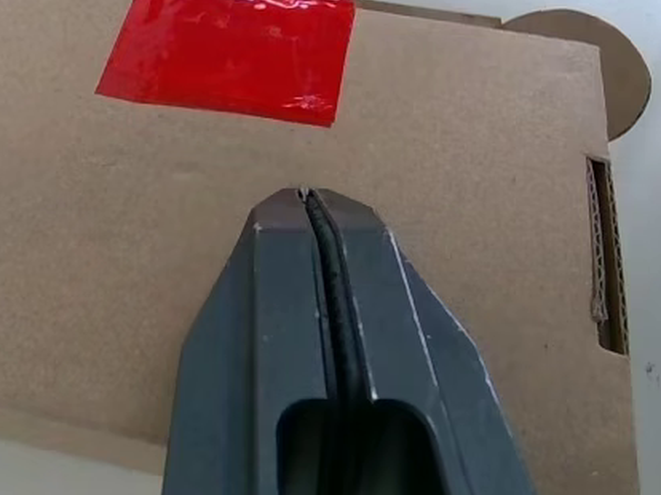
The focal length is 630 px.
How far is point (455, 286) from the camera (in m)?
0.098
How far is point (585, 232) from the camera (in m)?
0.104
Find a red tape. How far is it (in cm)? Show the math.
Location: (254, 48)
Endpoints: (123, 24), (344, 66)
Size in pixels = √((344 − 123)² + (66 − 24)²) = 225 px
True size ≈ 4.7 cm
Depth = focal length × true size / size in pixels = 630 × 4.7 / 225 = 13.2 cm
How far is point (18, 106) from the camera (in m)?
0.118
